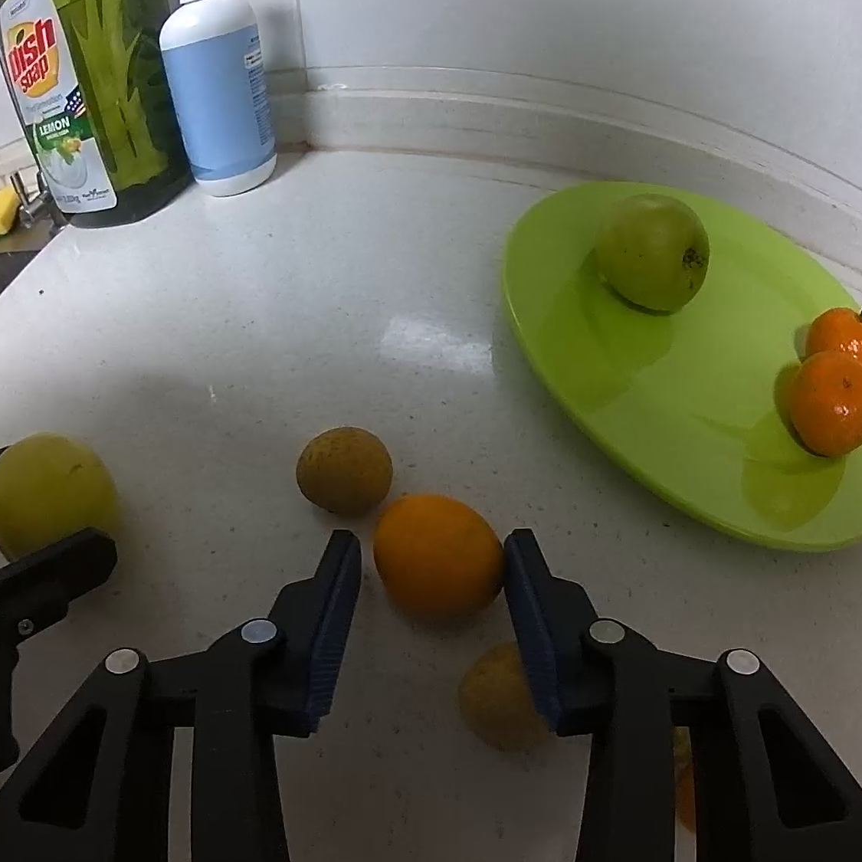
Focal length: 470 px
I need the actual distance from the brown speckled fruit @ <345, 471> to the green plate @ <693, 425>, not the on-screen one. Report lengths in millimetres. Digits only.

126

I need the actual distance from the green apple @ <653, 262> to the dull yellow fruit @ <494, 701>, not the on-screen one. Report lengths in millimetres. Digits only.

163

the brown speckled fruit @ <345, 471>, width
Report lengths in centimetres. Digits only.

2.8

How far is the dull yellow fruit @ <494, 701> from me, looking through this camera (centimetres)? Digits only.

9.6

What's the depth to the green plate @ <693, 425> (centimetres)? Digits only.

15.8

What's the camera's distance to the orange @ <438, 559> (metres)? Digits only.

0.110

